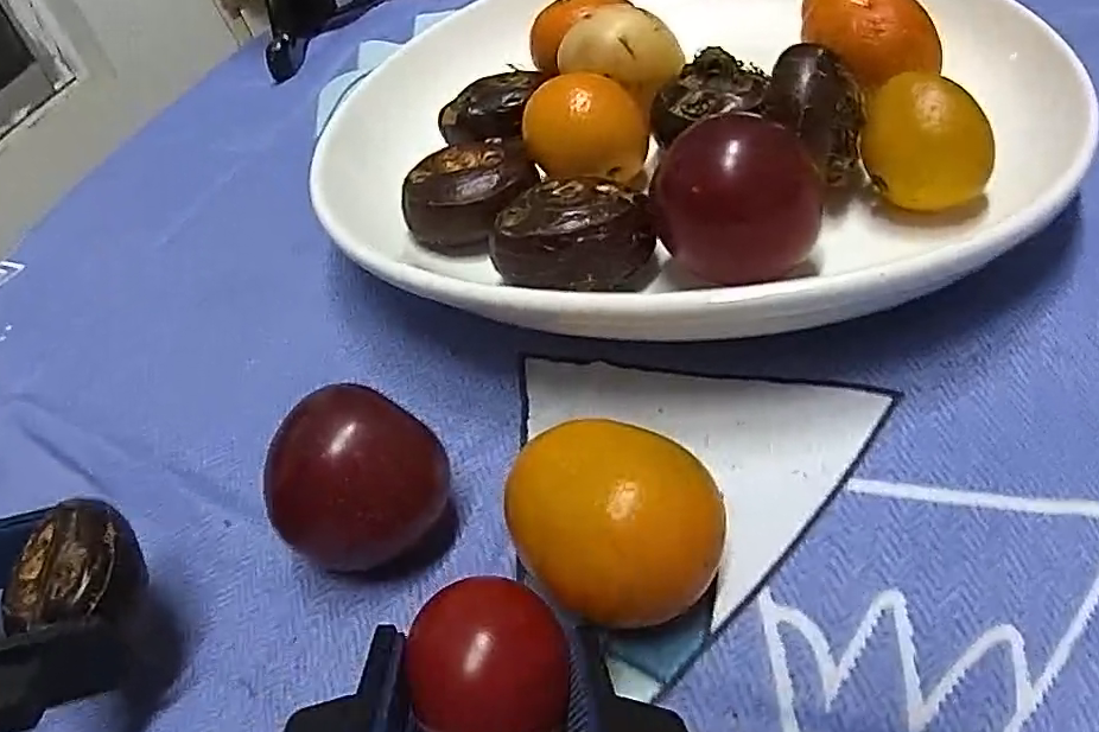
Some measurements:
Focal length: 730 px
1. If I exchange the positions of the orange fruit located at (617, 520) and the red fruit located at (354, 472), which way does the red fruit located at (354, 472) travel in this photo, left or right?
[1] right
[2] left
[1]
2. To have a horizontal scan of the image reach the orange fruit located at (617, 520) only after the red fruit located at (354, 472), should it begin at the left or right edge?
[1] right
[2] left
[2]
